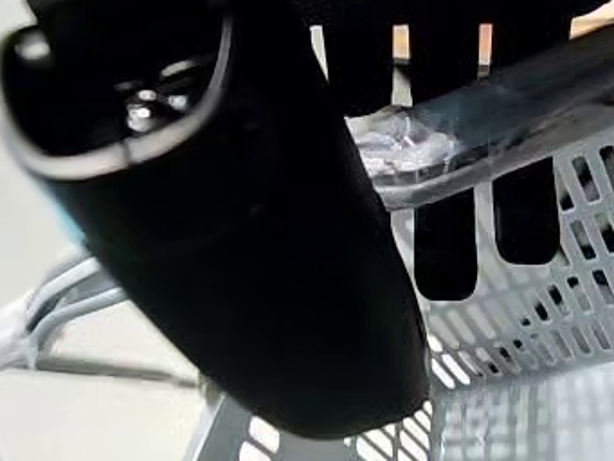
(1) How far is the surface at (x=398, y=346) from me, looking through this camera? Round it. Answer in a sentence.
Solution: The distance from the camera to the surface at (x=398, y=346) is 0.08 meters.
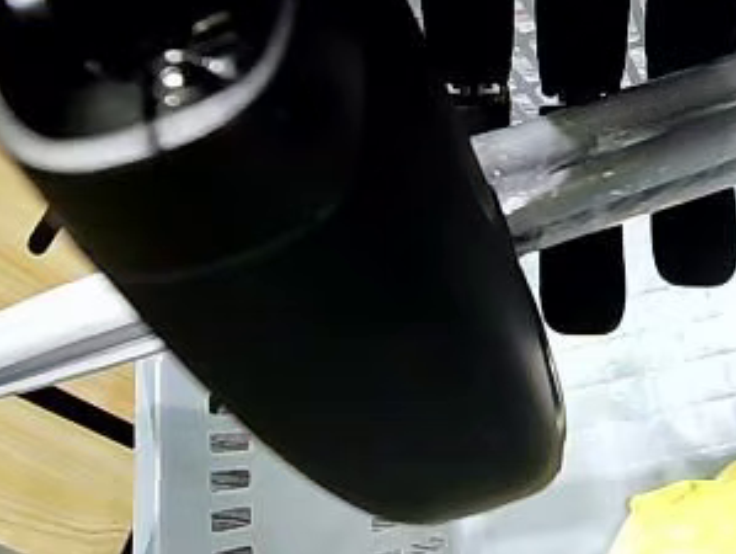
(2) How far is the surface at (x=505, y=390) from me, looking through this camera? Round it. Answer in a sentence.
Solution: The distance from the camera to the surface at (x=505, y=390) is 0.09 meters.
